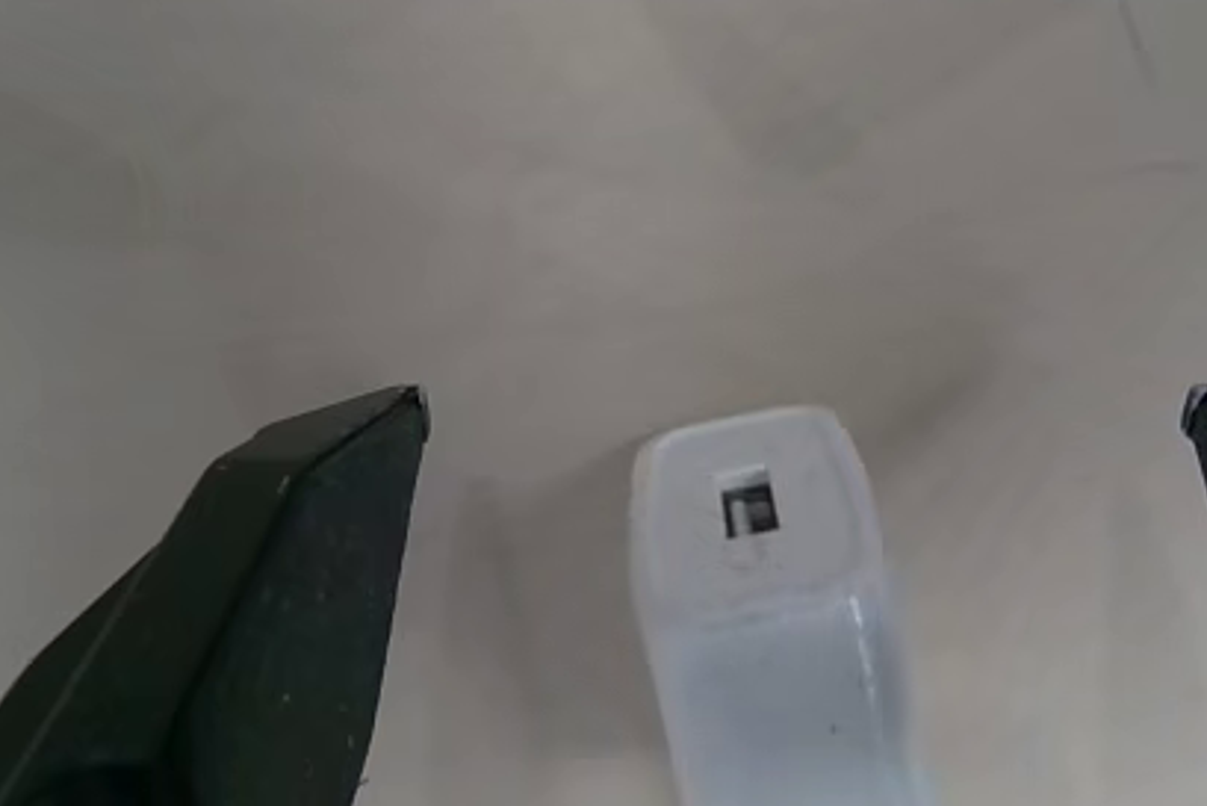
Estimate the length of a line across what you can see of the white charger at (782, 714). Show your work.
Physical size ≈ 1.9 cm
Endpoints: (668, 737), (906, 691)
Apparent size = √((906 - 668)² + (737 - 691)²) = 242 px
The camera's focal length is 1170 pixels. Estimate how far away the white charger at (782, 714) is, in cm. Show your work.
Distance from the camera = focal length · physical size / apparent size = 1170 · 1.9 / 242 = 9.2 cm
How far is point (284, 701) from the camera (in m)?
0.069
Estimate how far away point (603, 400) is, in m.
0.119
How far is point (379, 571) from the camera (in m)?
0.090
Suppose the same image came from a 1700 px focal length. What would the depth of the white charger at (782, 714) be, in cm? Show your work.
Distance from the camera = focal length · physical size / apparent size = 1700 · 1.9 / 242 = 13.3 cm
